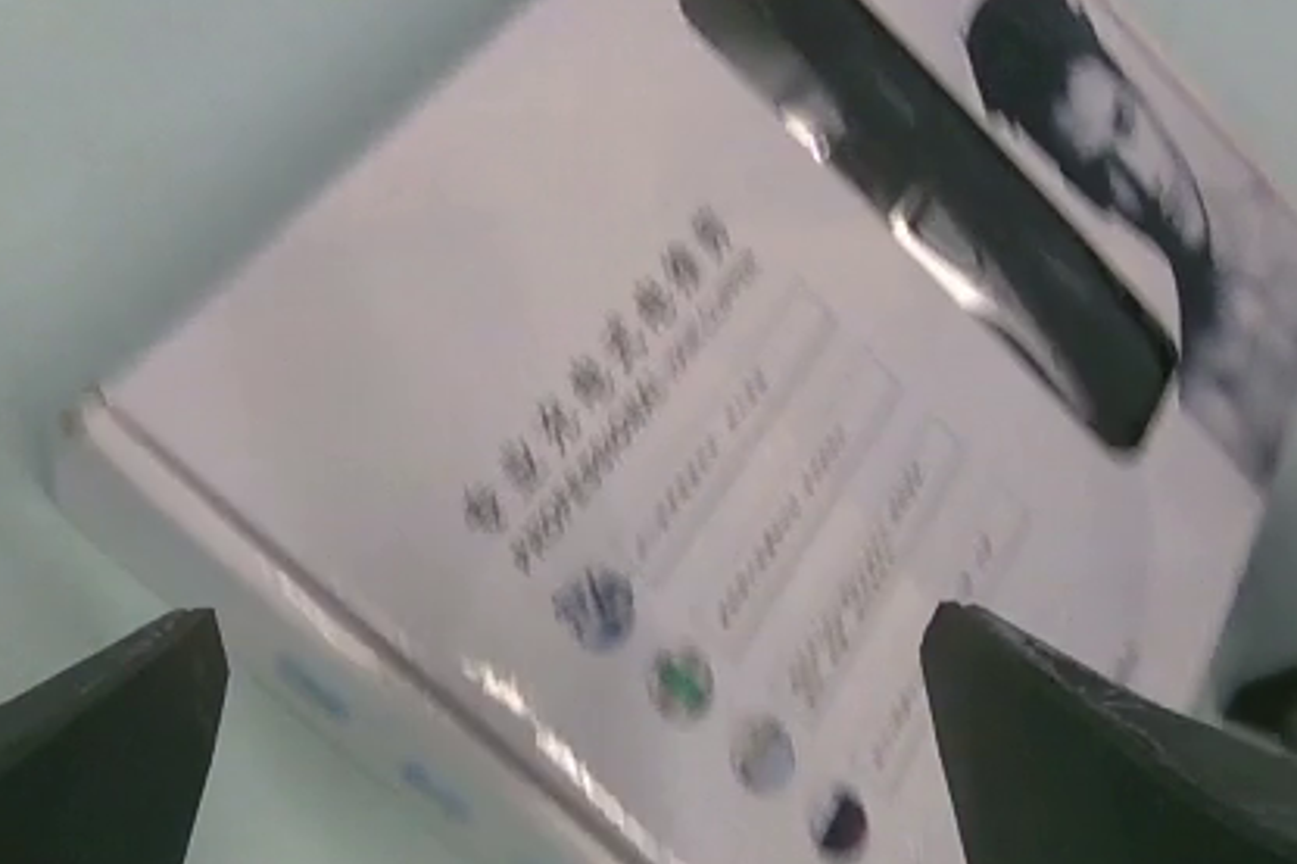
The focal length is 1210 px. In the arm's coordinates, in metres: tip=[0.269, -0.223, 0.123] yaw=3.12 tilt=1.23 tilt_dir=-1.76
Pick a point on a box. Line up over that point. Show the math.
Box: at (818, 285)
Spot straight below the gripper: (457, 674)
Gap right in the picture ≈ 0.073 m
Gap up in the picture ≈ 0.083 m
Picture right, in the arm's axes = (cos(yaw), sin(yaw)) = (cos(3.12), sin(3.12)) = (-1.000, 0.022)
Picture up, in the arm's axes = (-sin(yaw), cos(yaw)) = (-0.022, -1.000)
Move = gap right × picture right + gap up × picture up = 0.073 × (-1.000, 0.022) + 0.083 × (-0.022, -1.000) = (-0.075, -0.081) m
Target = tip + move = (0.269, -0.223) + (-0.075, -0.081) = (0.194, -0.304) m
Distance to move = √((-0.075)² + (-0.081)²) = 0.110 m
Lined up before the move (within 0.02 m)? 0.110 ≥ 0.02, so no
